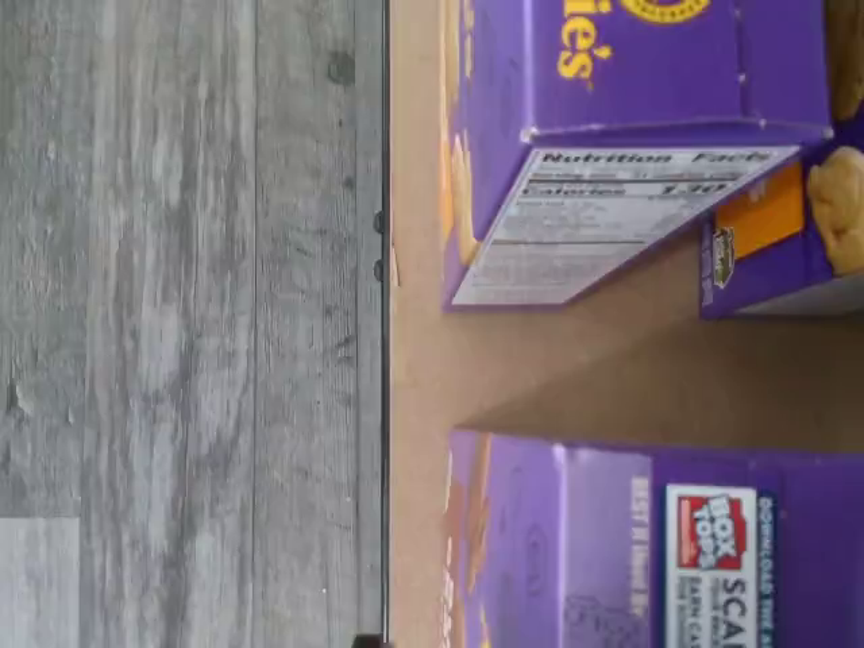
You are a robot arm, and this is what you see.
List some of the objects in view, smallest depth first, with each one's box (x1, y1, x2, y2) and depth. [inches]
- purple cracker box: [441, 431, 864, 648], 4.7 in
- purple cracker box: [440, 0, 830, 309], 4.7 in
- purple cracker box: [701, 111, 864, 319], 9.7 in

